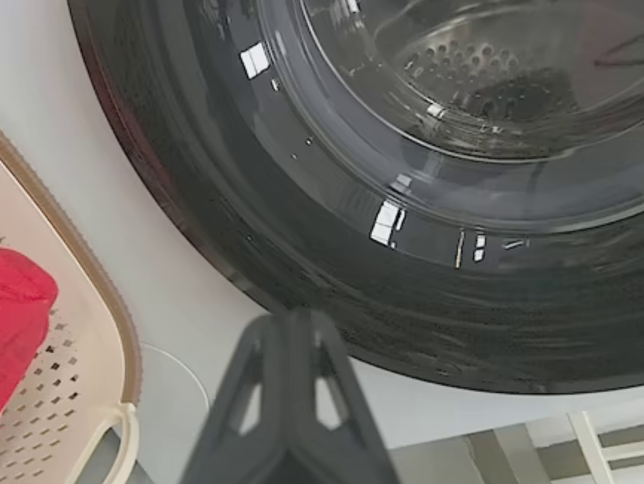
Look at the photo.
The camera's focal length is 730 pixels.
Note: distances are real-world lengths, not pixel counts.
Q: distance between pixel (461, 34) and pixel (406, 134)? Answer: 6.3 centimetres
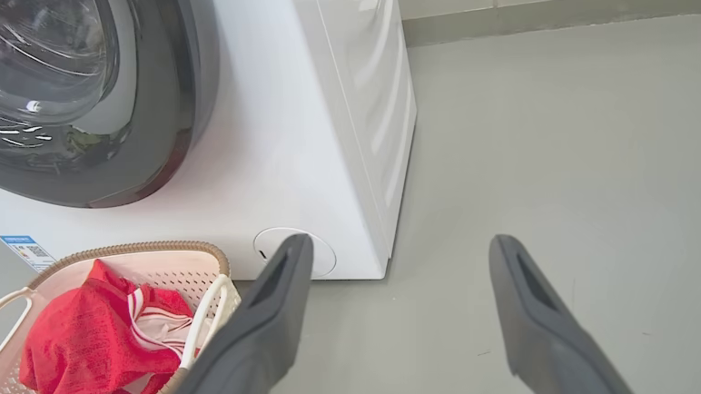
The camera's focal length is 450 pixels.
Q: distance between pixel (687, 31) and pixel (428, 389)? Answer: 84.8 centimetres
